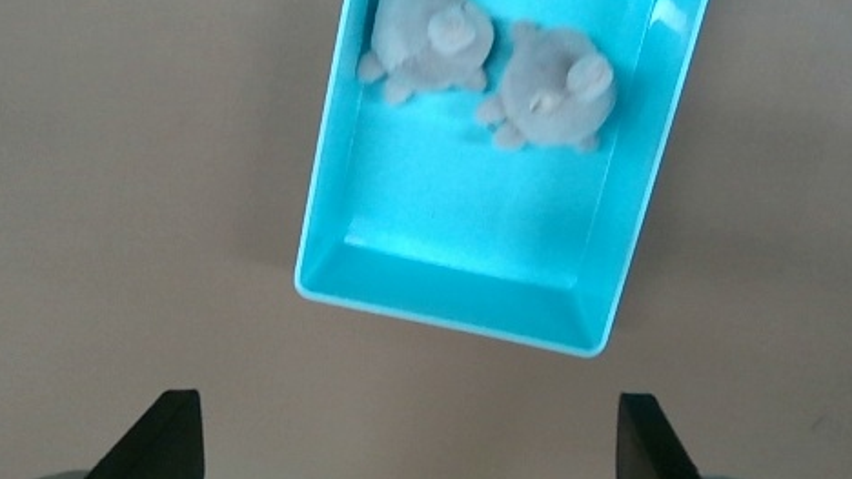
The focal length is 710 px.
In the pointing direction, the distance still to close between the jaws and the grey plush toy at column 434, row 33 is 13.5 in.
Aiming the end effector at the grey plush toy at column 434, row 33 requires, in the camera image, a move up.
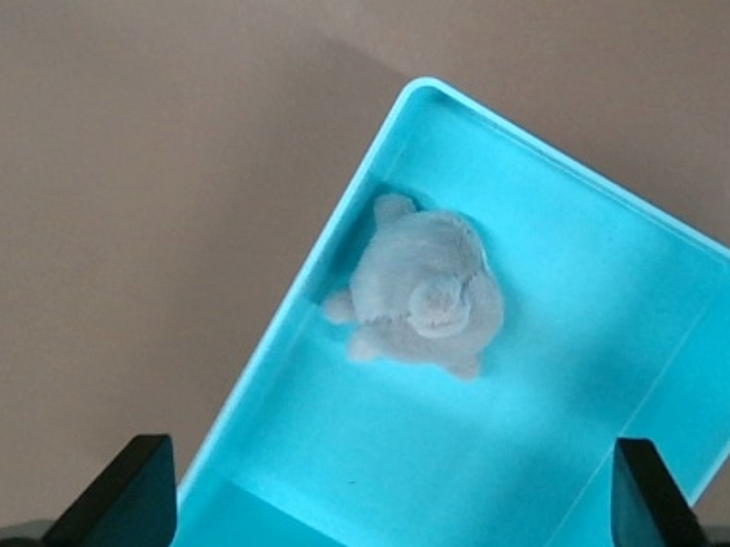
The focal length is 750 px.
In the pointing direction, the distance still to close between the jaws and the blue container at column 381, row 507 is 13.1 in.
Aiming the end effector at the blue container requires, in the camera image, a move down.
